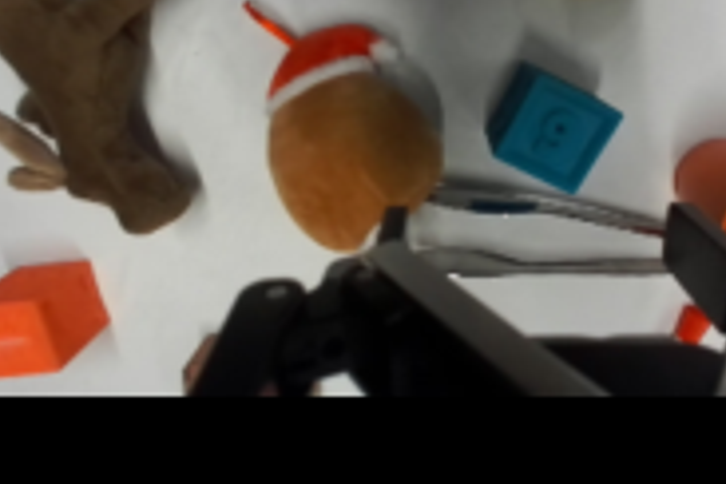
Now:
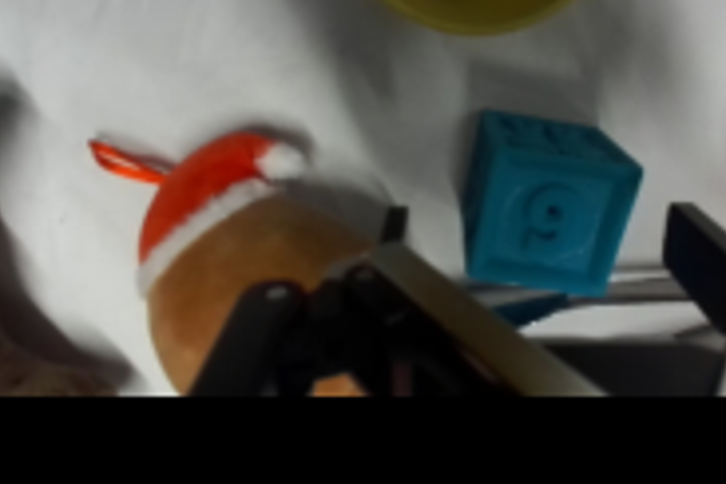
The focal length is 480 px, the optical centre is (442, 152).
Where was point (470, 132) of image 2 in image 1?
[510, 74]
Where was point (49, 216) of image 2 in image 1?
[187, 47]
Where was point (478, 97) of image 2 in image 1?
[522, 51]
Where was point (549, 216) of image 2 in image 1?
[557, 131]
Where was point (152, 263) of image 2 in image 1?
[291, 87]
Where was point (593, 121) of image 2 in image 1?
[593, 89]
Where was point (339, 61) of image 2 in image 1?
out of view
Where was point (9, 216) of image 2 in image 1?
[157, 39]
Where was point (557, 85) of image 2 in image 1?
[577, 59]
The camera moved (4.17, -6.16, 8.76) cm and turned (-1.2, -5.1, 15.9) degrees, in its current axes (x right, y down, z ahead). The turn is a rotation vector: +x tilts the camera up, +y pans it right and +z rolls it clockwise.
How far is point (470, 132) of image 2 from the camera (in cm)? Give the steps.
Match in image 1: (510, 74)
Lens distortion: small
Without the rotation = (510, 74) rotated by (1.2, 5.1, -15.9) degrees = (528, 41)
Parallax in y = 41 - 132 = -91 px
Pixels from centre = 41 - 152 = -111 px
Depth = (focal length · move down - pixels from centre · move ahead) / parallax = (480 · (-6.16) - (-111) · 8.76) / (-91) = (-2956.8 - (-972.36)) / (-91) = -1984.44 / (-91) = 21.8 cm
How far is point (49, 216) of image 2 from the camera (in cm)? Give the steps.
Match in image 1: (187, 47)
Lens distortion: small
Without the rotation = (187, 47) rotated by (1.2, 5.1, -15.9) degrees = (219, 107)
Parallax in x = 219 - 49 = 170 px
Pixels from centre = 219 - 442 = -223 px
Depth = (focal length · move right - pixels from centre · move ahead) / parallax = (480 · 4.17 - (-223) · 8.76) / 170 = (2001.6 - (-1953.48)) / 170 = 3955.08 / 170 = 23.3 cm
